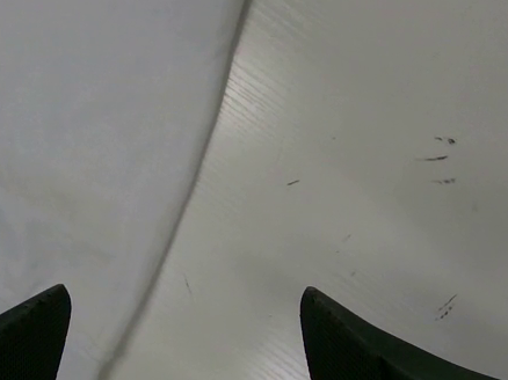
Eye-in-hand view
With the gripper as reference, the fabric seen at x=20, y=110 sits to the left.
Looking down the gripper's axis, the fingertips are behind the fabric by 18.8 cm.
